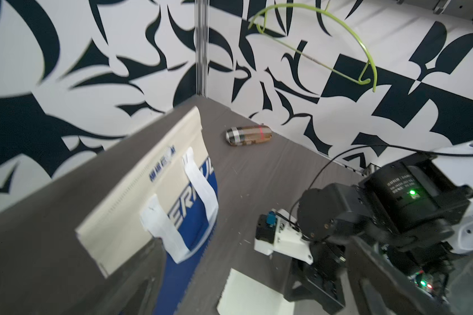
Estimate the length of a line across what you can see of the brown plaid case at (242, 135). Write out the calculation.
Actual size ≈ 16.7 cm
Opposite edges: (224, 137), (272, 133)
Apparent size = √((272 - 224)² + (137 - 133)²) = 48 px
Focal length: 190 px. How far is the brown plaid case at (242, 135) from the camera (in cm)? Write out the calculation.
Distance from the camera = focal length × actual size / apparent size = 190 × 16.7 / 48 = 66.1 cm
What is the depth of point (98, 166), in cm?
46.7
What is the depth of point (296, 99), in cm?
67.1
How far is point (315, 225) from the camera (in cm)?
21.7
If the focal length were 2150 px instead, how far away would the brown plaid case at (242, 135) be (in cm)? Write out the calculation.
Distance from the camera = focal length × actual size / apparent size = 2150 × 16.7 / 48 = 748.0 cm
